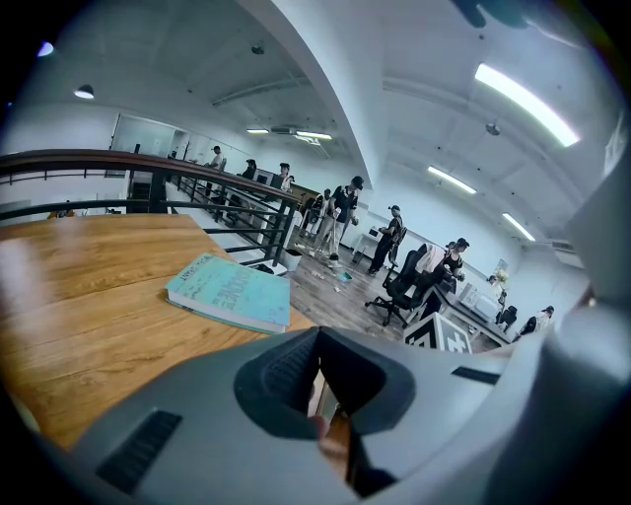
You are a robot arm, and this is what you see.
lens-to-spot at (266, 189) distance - 1.2m.
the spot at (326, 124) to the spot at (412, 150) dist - 2.3m.
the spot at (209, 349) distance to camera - 0.2m.
